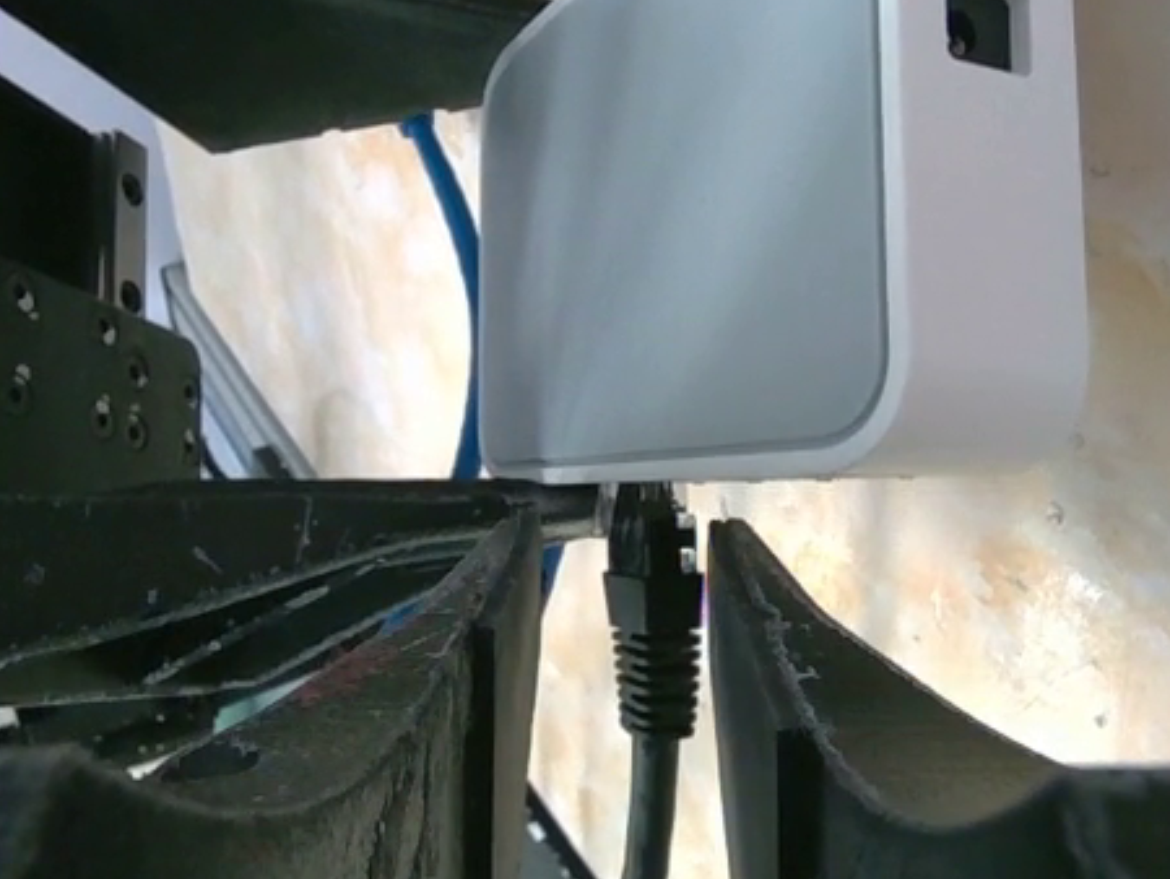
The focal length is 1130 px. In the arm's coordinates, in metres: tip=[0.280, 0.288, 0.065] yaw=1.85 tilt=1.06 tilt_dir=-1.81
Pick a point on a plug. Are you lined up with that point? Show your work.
Plug: pixel (648, 633)
Going straight down, the gripper lands at: (624, 546)
Offset right in the picture ≈ 0.008 m
Offset up in the picture ≈ -0.008 m
Picture right, in the arm's axes = (cos(yaw), sin(yaw)) = (cos(1.85), sin(1.85)) = (-0.276, 0.961)
Picture up, in the arm's axes = (-sin(yaw), cos(yaw)) = (-0.961, -0.276)
Move = offset right × picture right + offset up × picture up = 0.008 × (-0.276, 0.961) + (-0.008) × (-0.961, -0.276) = (0.005, 0.010) m
Target = tip + move = (0.280, 0.288) + (0.005, 0.010) = (0.285, 0.298) m
Length of the move = √(0.005² + 0.010²) = 0.011 m
Lined up (within 0.02 m)? 0.011 < 0.02, so yes
